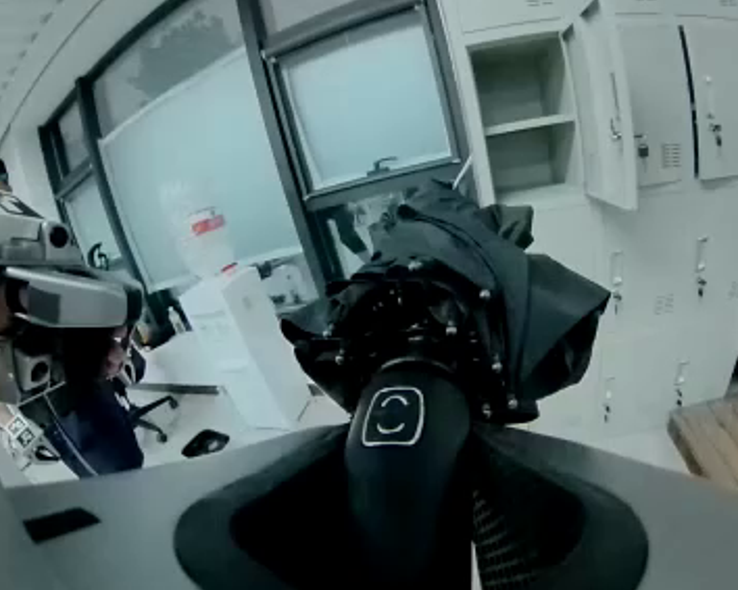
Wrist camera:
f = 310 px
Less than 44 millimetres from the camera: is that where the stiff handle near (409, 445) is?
No
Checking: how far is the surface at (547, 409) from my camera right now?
987 millimetres
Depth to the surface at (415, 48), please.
1223 millimetres
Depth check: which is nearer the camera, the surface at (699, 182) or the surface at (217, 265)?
The surface at (699, 182)
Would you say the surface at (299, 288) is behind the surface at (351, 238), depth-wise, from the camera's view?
Yes
